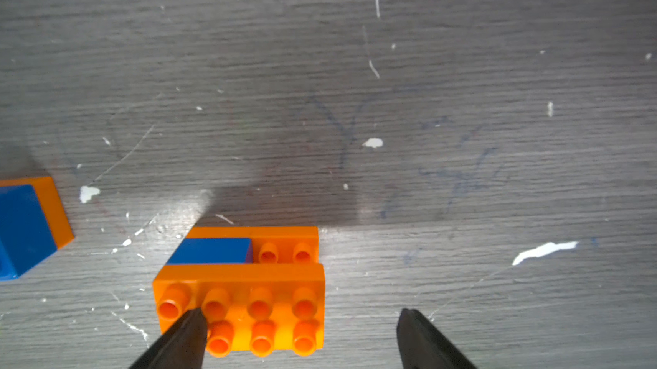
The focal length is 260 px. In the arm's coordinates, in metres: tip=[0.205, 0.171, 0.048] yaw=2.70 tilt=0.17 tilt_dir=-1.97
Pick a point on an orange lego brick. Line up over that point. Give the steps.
Orange lego brick: at (285, 245)
Where the gripper would land: (311, 321)
Error right in the image ≈ -0.012 m
Error up in the image ≈ 0.015 m
Image right, in the arm's axes = (cos(yaw), sin(yaw)) = (cos(2.70), sin(2.70)) = (-0.904, 0.427)
Image up, in the arm's axes = (-sin(yaw), cos(yaw)) = (-0.427, -0.904)
Move = error right × image right + error up × image up = -0.012 × (-0.904, 0.427) + 0.015 × (-0.427, -0.904) = (0.004, -0.019) m
Goal = tip + move = (0.205, 0.171) + (0.004, -0.019) = (0.209, 0.152) m
Length of the move = √(0.004² + (-0.019)²) = 0.019 m
Lined up already (within 0.02 m)? 0.019 < 0.02, so yes
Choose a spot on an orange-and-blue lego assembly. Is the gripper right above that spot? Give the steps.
Orange-and-blue lego assembly: at (249, 274)
Where the gripper would land: (311, 321)
Error right in the image ≈ -0.022 m
Error up in the image ≈ 0.018 m
Image right, in the arm's axes = (cos(yaw), sin(yaw)) = (cos(2.70), sin(2.70)) = (-0.904, 0.427)
Image up, in the arm's axes = (-sin(yaw), cos(yaw)) = (-0.427, -0.904)
Move = error right × image right + error up × image up = -0.022 × (-0.904, 0.427) + 0.018 × (-0.427, -0.904) = (0.012, -0.026) m
Goal = tip + move = (0.205, 0.171) + (0.012, -0.026) = (0.217, 0.145) m
Length of the move = √(0.012² + (-0.026)²) = 0.029 m
Lined up (within 0.02 m)? 0.029 ≥ 0.02, so no
